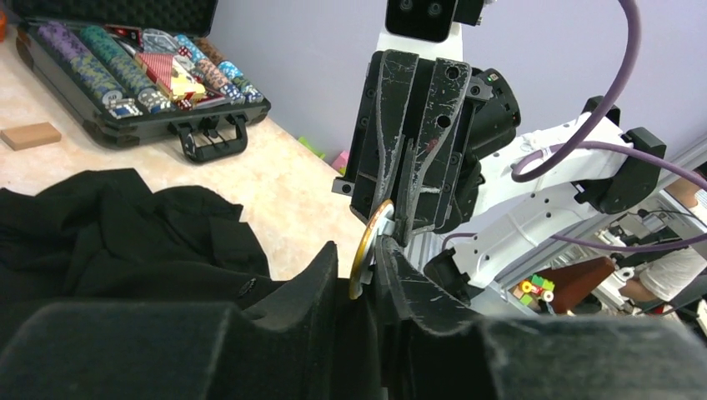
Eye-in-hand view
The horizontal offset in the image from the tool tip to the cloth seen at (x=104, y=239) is 26.0 centimeters to the left.
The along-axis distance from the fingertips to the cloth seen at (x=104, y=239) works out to 12.2 centimeters.
